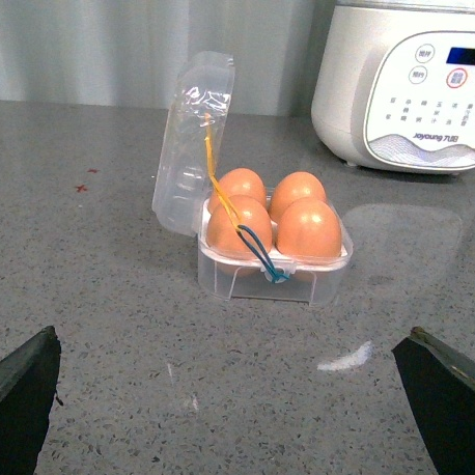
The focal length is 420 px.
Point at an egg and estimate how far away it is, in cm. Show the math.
Pixel: (301, 184)
Opposite edges: (269, 204), (320, 182)
Span in the image = √((320 - 269)² + (204 - 182)²) = 56 px
Actual span ≈ 3.9 cm
Distance = focal length × actual span / span in the image = 420 × 3.9 / 56 = 29.2 cm
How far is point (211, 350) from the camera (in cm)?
23.3
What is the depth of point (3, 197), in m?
0.384
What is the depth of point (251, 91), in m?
0.688
